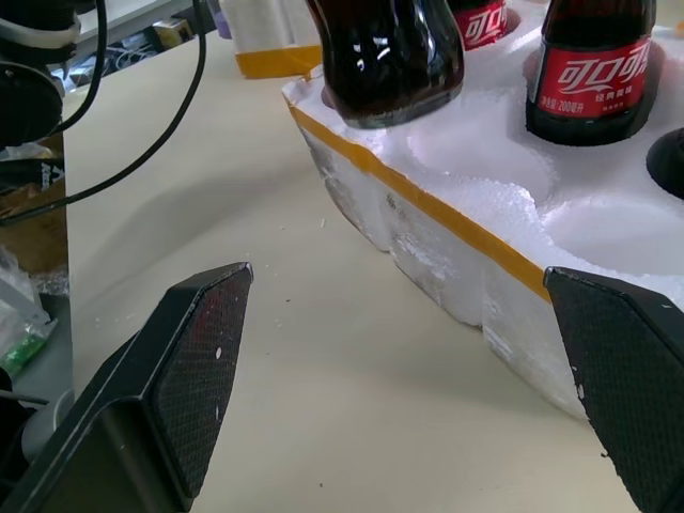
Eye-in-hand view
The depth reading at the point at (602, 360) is 3 in.
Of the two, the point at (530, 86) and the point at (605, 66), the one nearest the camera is the point at (605, 66).
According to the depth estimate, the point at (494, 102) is 9 in from the camera.
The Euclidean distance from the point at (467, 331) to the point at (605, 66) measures 6 in.
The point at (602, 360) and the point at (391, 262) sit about 8 in from each other.
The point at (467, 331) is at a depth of 9 in.
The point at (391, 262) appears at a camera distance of 11 in.
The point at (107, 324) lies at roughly 13 in from the camera.
